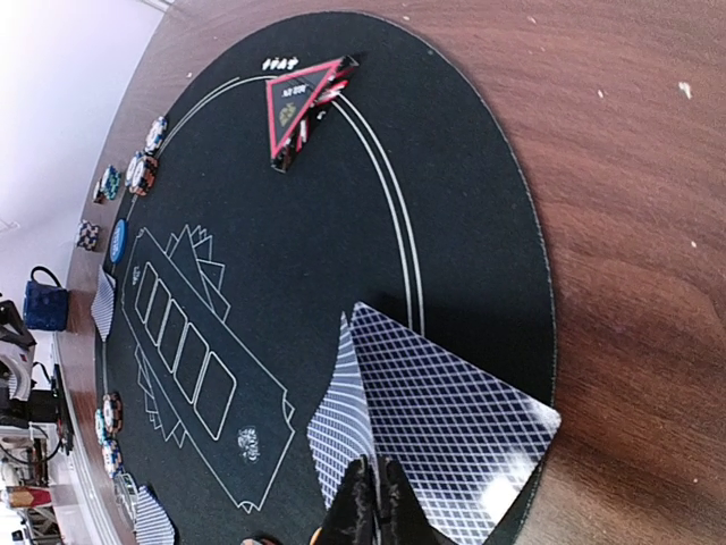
1. Of the two, the spot at (305, 228) and the spot at (399, 279), which is closest to the camera? Reply in plain English.
Comparing the spot at (305, 228) with the spot at (399, 279), the nearer to the camera is the spot at (399, 279).
2. Could you check which is nearer to the camera, the spot at (404, 425) or the spot at (90, 460)? Reply in plain English.
In this photo, of the spot at (404, 425) and the spot at (90, 460), the one closer to the camera is the spot at (404, 425).
3. Does the spot at (286, 229) fall at a range of less than 29 centimeters from the camera? Answer yes or no.
Yes.
